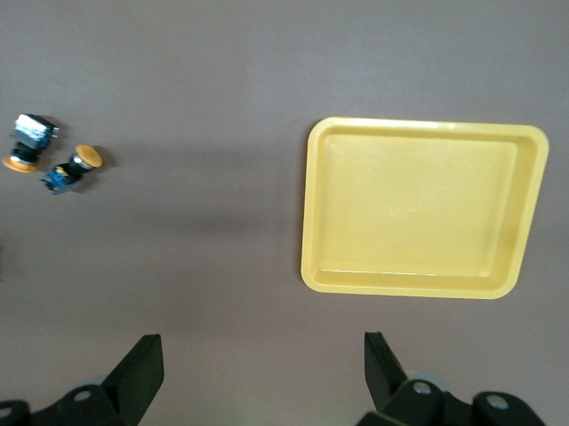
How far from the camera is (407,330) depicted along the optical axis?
582 mm

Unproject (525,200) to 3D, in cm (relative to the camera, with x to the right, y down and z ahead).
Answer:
(35.0, -2.1, 49.8)

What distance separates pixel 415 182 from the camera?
0.515 meters

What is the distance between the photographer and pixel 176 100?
0.491 metres

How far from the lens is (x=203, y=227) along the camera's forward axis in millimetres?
541

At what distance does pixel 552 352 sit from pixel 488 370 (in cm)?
10.9

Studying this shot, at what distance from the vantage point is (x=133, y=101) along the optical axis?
49.2 centimetres

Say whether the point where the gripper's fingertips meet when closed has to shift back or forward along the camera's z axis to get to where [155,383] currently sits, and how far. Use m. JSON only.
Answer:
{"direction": "back", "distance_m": 0.023}

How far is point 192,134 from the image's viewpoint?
503 mm

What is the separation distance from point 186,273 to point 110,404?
1.568 ft

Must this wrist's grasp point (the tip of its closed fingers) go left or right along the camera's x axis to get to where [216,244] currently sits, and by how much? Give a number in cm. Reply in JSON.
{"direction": "left", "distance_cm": 10.1}

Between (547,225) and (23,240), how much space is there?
2.729ft

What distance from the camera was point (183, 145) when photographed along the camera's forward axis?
19.96 inches

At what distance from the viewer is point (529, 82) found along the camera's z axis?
1.552 feet

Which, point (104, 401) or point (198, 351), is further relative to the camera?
point (198, 351)

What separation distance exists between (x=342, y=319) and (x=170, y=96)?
44.3 centimetres

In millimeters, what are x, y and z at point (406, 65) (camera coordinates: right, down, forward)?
(165, -206, 471)

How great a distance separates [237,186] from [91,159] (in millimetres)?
210

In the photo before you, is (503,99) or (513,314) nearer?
(503,99)

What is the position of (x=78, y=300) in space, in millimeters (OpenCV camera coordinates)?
(-354, 147, 581)

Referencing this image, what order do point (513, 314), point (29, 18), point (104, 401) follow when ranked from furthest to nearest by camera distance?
point (513, 314)
point (29, 18)
point (104, 401)

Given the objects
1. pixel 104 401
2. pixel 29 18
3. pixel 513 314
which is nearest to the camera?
pixel 104 401

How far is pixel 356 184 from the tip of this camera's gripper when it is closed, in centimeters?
38.7

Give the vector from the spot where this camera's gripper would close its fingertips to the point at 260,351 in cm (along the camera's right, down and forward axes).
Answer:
(-3.6, 17.9, 43.6)

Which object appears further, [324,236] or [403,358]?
[403,358]

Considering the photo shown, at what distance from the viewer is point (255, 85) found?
0.482m

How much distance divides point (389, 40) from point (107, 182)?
46.0 centimetres
